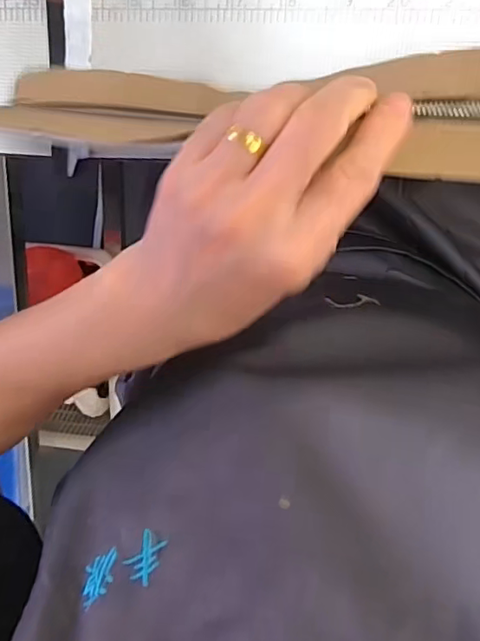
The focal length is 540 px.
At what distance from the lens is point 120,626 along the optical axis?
206 mm

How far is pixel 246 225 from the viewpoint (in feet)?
0.598

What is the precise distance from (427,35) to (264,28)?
0.075 meters

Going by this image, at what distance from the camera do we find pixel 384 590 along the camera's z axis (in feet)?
0.637

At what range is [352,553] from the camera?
0.198 m

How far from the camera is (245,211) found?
18.1 centimetres

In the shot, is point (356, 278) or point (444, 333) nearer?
point (444, 333)

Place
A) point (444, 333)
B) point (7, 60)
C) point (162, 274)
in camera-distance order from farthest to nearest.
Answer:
1. point (444, 333)
2. point (7, 60)
3. point (162, 274)

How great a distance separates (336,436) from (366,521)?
31 mm

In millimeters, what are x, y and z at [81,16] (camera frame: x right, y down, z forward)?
(-78, -150, 245)

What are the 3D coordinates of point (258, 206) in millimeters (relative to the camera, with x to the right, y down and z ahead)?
(6, -40, 180)

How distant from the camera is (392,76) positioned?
0.688 feet

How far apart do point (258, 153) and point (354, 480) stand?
12.3cm

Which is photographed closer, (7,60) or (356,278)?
(7,60)

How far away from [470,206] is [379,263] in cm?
9.9

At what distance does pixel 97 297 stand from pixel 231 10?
0.149 metres

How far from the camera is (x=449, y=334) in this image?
29.8 centimetres

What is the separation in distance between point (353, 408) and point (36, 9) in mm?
240

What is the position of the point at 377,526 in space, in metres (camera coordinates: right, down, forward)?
(0.047, 0.068, 0.203)

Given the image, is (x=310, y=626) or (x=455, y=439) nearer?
(x=310, y=626)

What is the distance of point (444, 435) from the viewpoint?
21.8 cm

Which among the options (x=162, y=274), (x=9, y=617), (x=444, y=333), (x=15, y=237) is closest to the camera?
(x=162, y=274)

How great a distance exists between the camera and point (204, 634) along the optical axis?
19.2 cm
